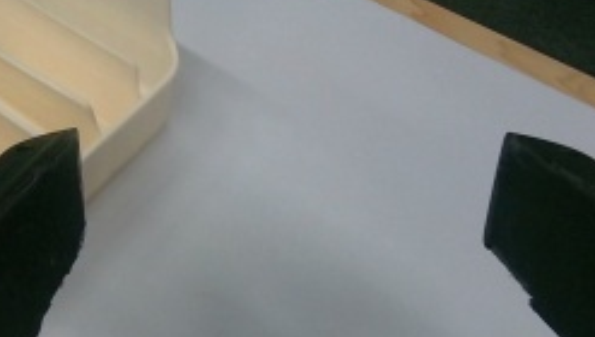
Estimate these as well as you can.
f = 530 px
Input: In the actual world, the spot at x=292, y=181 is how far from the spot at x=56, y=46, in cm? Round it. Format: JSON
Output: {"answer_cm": 14}
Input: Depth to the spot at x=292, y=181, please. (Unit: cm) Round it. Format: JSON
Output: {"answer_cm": 29}
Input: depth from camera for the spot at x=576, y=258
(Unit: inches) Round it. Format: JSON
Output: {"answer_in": 3}
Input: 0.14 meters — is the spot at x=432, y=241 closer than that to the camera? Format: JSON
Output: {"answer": false}
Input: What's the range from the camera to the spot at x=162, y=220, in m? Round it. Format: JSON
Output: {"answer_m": 0.26}
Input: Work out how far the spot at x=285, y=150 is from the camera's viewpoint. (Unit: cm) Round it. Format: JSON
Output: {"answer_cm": 30}
